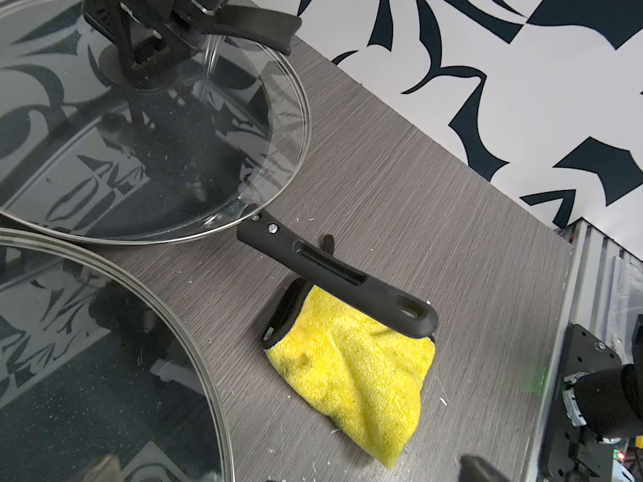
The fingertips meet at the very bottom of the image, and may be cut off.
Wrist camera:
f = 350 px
- With 6 cm more along my pointing direction, would I still be short of the pan handle located at x=335, y=276?
[1] No [2] Yes
- [2]
- do i go right to grab the pan handle located at x=335, y=276?
[1] Yes [2] No
- [1]
